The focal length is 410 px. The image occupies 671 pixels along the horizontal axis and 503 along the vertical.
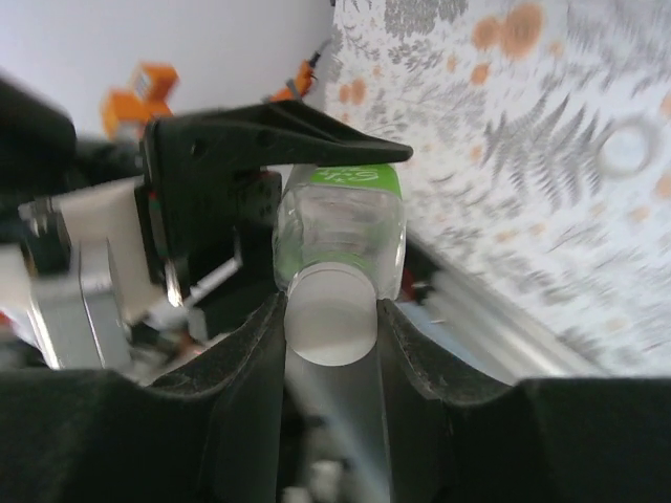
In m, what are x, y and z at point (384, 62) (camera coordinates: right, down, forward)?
(0.064, -0.259, 0.567)

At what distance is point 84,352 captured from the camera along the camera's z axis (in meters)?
0.138

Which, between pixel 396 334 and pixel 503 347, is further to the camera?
pixel 503 347

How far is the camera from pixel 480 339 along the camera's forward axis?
1.583ft

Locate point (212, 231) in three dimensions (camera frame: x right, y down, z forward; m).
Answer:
(-0.062, -0.009, 0.203)

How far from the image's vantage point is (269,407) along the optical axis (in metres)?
0.104

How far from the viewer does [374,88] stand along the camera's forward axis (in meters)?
0.593

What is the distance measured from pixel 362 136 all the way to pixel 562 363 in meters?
0.319

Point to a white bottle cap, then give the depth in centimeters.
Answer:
(330,315), 14.4 centimeters

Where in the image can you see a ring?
[629, 147]

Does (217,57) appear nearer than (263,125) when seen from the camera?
No

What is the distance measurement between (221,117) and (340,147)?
2.19 inches

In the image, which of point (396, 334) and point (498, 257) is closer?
point (396, 334)

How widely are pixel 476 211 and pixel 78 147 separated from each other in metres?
0.382

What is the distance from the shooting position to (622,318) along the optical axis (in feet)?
1.119

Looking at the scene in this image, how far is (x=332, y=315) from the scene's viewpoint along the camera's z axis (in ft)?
0.474

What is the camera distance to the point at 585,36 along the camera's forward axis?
33.7 centimetres

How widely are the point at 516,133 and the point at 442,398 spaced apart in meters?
0.406

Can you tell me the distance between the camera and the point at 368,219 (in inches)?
7.08
